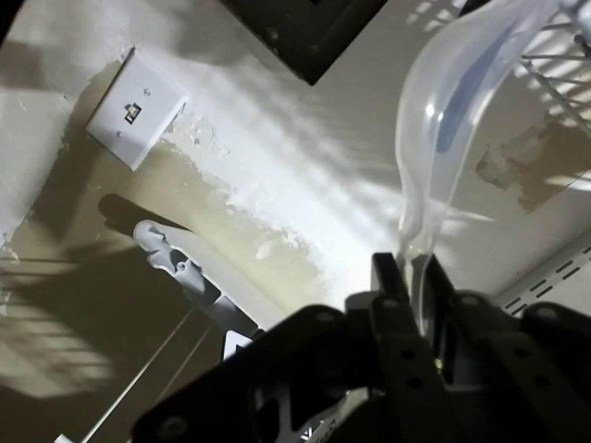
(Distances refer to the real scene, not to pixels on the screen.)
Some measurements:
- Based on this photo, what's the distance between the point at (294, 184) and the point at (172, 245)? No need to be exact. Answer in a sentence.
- A string stretched from the point at (294, 184) to the point at (172, 245) would measure 0.14 m.
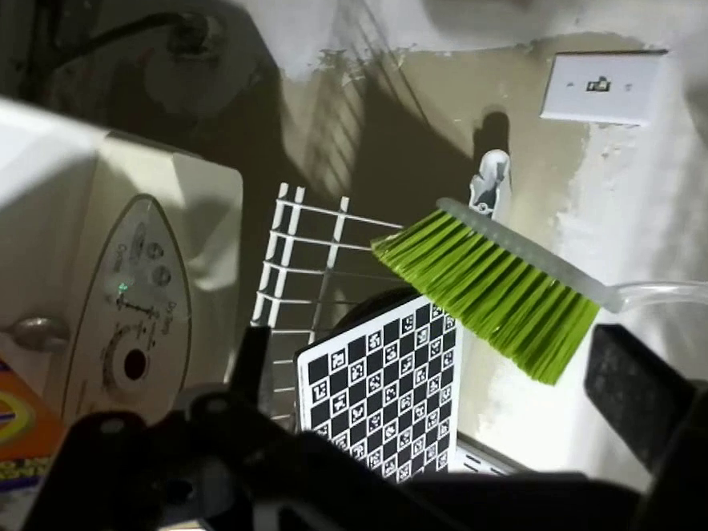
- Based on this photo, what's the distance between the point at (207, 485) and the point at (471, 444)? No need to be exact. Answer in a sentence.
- A string stretched from the point at (207, 485) to the point at (471, 444) would measure 0.63 m.
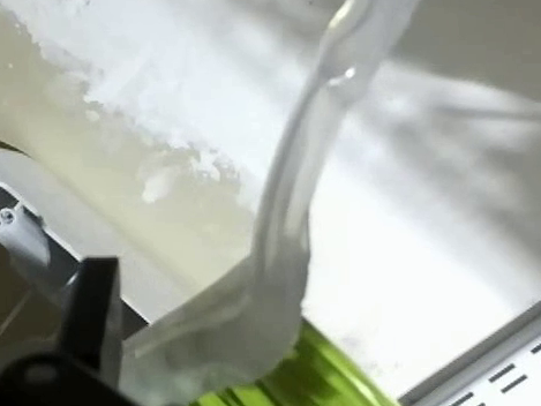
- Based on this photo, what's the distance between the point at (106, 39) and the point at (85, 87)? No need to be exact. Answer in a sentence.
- A string stretched from the point at (106, 39) to the point at (85, 87) would measure 0.03 m.
